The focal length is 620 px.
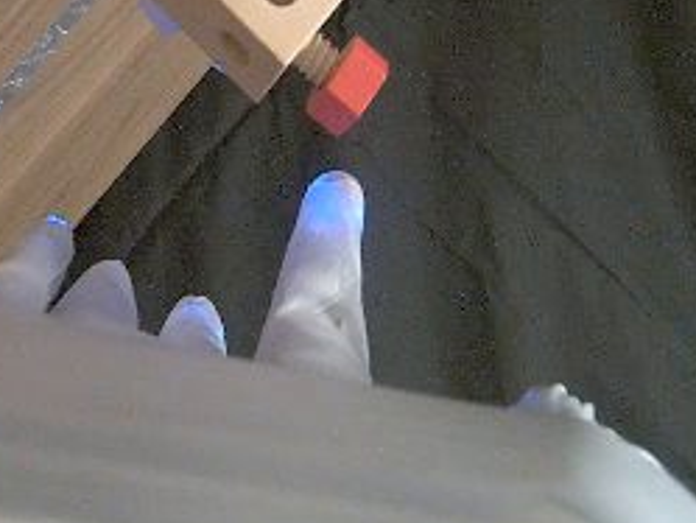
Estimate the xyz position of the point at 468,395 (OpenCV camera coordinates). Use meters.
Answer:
(0.106, 0.115, 0.619)

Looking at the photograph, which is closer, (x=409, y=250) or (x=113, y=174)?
(x=113, y=174)

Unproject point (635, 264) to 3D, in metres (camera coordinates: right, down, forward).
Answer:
(0.272, 0.000, 0.670)

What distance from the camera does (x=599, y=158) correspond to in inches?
26.48

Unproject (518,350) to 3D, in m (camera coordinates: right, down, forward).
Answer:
(0.154, 0.077, 0.634)

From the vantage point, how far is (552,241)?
0.652 meters

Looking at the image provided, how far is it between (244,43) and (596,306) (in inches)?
22.37

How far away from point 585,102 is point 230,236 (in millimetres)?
381

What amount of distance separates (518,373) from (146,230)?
1.224 ft

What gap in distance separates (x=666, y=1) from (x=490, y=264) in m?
0.325

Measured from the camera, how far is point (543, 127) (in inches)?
26.09

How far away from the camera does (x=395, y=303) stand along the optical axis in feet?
2.007

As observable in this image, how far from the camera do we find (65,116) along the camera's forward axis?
38.3 centimetres

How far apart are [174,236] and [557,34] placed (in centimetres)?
43.4

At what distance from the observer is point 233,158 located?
23.01 inches

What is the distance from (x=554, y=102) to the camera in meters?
0.668

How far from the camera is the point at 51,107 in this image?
35.7 centimetres

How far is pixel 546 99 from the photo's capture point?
666 mm

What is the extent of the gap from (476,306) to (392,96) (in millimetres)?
206
